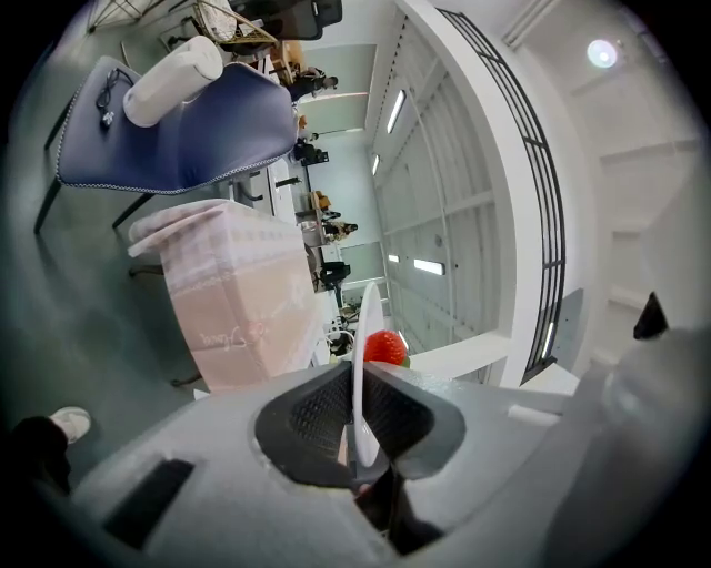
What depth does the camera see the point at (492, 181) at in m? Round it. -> 1.2 m
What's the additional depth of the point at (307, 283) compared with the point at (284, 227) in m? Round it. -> 0.2 m
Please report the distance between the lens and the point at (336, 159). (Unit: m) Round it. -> 4.5 m
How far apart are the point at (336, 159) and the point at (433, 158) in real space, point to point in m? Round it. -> 3.5 m
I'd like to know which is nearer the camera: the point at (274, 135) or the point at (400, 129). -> the point at (274, 135)
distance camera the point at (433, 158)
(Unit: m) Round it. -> 2.3 m
